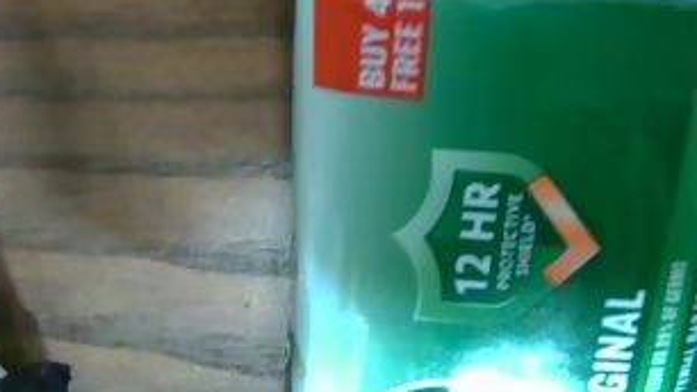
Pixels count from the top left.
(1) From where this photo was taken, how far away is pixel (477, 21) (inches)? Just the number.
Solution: 3.0
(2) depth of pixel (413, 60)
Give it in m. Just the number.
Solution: 0.077
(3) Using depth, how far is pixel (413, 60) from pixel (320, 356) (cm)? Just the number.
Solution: 3.9
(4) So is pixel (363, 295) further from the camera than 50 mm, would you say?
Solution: yep
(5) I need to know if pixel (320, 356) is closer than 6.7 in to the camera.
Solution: yep
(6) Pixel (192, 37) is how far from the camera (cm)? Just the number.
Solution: 10.8
